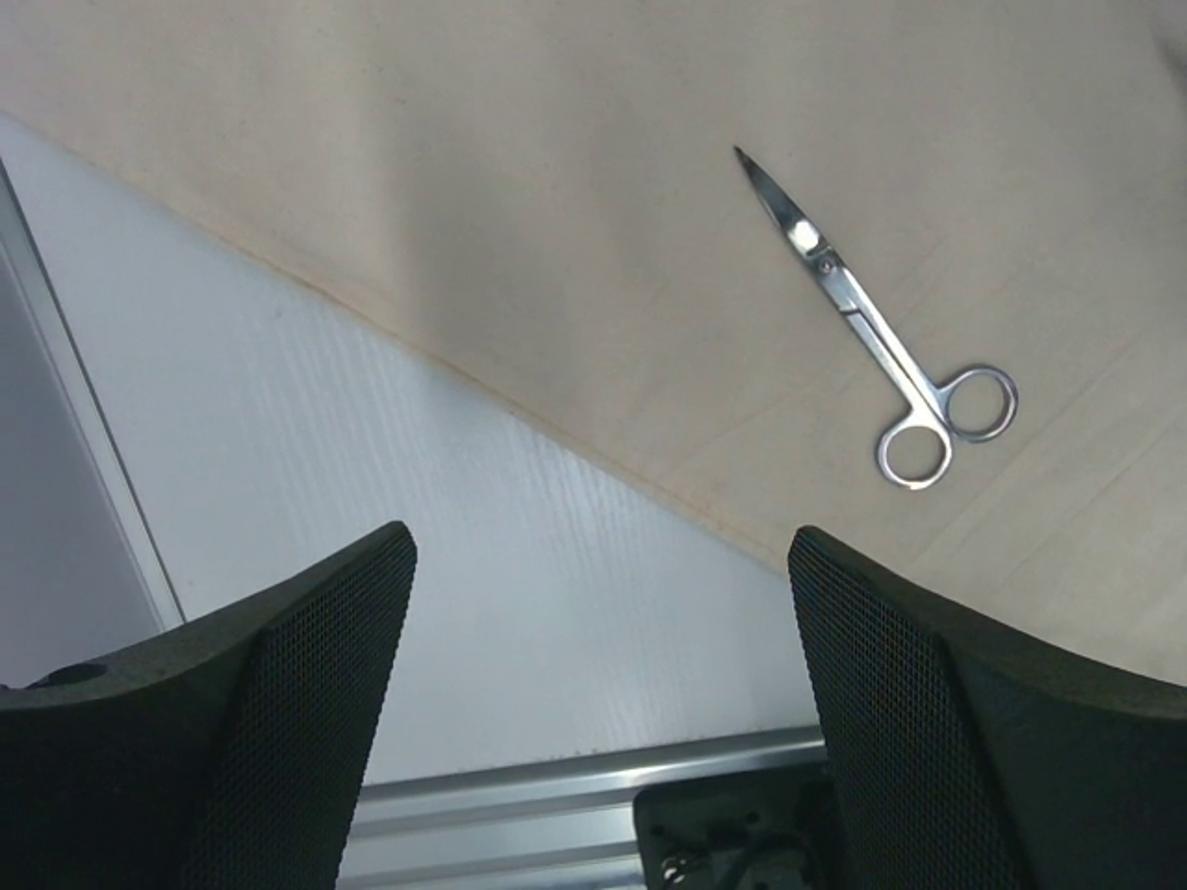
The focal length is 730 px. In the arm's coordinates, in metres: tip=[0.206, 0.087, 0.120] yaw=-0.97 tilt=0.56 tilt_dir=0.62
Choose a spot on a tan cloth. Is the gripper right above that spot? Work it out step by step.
Tan cloth: pixel (505, 177)
Where the gripper would land: (608, 418)
Error right in the image ≈ -0.032 m
Error up in the image ≈ 0.079 m
Image right, in the arm's axes = (cos(yaw), sin(yaw)) = (cos(-0.97), sin(-0.97)) = (0.565, -0.825)
Image up, in the arm's axes = (-sin(yaw), cos(yaw)) = (0.825, 0.565)
Move = error right * image right + error up * image up = -0.032 * (0.565, -0.825) + 0.079 * (0.825, 0.565) = (0.047, 0.071) m
New position = tip + move = (0.206, 0.087) + (0.047, 0.071) = (0.253, 0.158) m
Distance to move = sqrt(0.047^2 + 0.071^2) = 0.085 m
Lined up (within 0.02 m)? 0.085 >= 0.02, so no
